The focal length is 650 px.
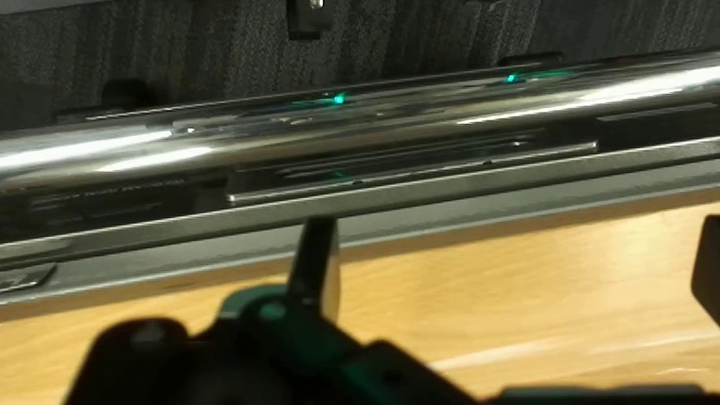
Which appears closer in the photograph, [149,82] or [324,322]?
[324,322]

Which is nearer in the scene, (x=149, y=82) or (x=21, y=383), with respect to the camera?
(x=21, y=383)

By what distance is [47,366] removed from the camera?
26.2 centimetres

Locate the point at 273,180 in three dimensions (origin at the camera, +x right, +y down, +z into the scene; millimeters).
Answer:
(-38, -10, 296)

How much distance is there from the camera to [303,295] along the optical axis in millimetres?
122

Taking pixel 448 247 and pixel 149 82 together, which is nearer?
pixel 448 247

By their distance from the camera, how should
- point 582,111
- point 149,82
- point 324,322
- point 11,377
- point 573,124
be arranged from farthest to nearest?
1. point 149,82
2. point 573,124
3. point 582,111
4. point 11,377
5. point 324,322

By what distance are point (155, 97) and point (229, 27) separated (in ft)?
0.55

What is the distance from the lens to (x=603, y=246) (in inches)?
10.93

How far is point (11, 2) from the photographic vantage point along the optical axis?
0.34 metres

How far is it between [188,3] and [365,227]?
0.89m

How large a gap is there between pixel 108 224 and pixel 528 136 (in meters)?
0.19

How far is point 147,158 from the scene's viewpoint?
0.27 m

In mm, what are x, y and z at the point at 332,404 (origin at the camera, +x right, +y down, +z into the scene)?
(-4, 29, 93)

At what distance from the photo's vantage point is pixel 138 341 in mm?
109

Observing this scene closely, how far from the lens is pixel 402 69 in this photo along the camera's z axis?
112.5 centimetres

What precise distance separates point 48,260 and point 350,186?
0.13m

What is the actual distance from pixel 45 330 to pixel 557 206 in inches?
8.31

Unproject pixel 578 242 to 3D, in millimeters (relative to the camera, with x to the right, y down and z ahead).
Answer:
(96, 17, 276)

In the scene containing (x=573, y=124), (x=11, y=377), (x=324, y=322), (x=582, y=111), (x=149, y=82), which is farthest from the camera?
(x=149, y=82)

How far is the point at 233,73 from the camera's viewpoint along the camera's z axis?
109.7 cm

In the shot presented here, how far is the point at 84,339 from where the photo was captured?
0.859 ft

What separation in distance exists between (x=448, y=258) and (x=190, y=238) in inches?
4.36
